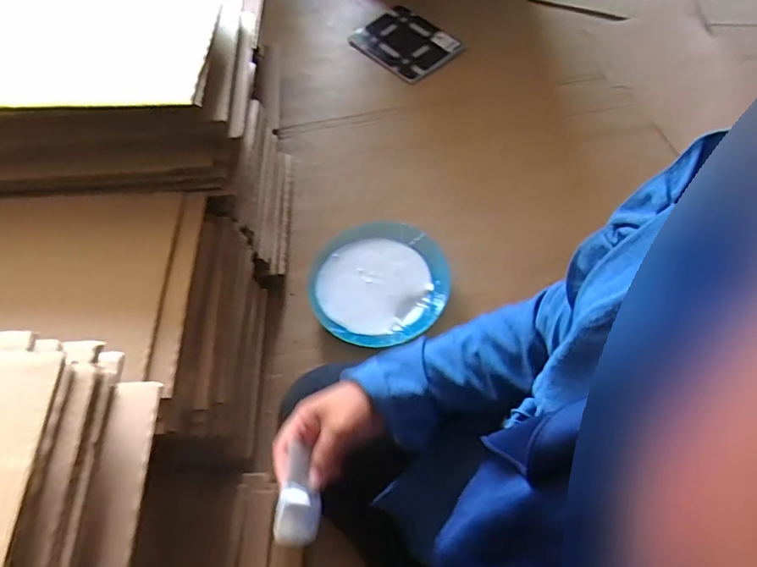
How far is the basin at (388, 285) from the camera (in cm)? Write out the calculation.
Edge pixels: (308, 285), (451, 285)
True span ≈ 22.8 cm
Span in the image = 451 - 308 = 143 px
Focal length ≈ 510 px
Depth = focal length * true span / span in the image = 510 * 22.8 / 143 = 81.3 cm
